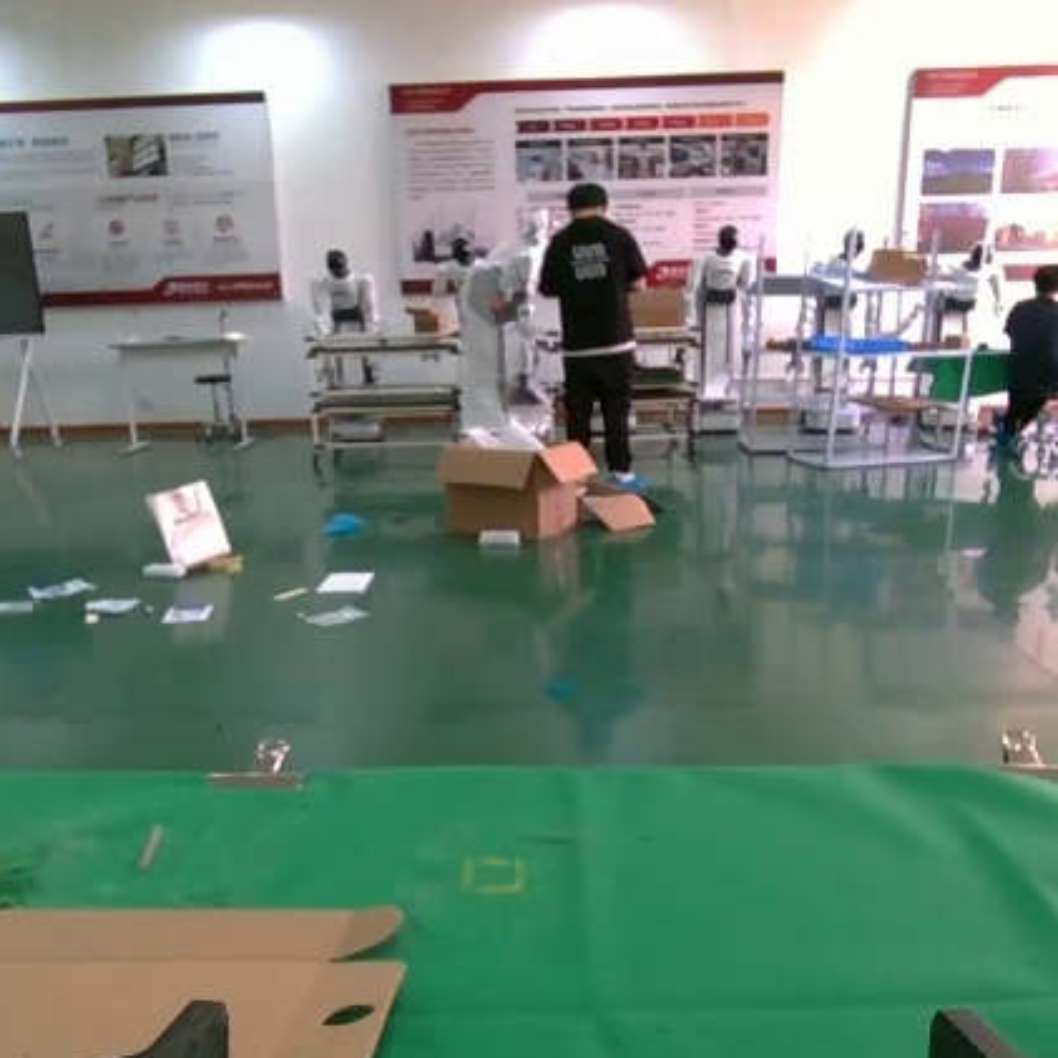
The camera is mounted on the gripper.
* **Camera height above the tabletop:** 34.4cm.
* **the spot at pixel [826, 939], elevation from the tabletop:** 0.0cm.
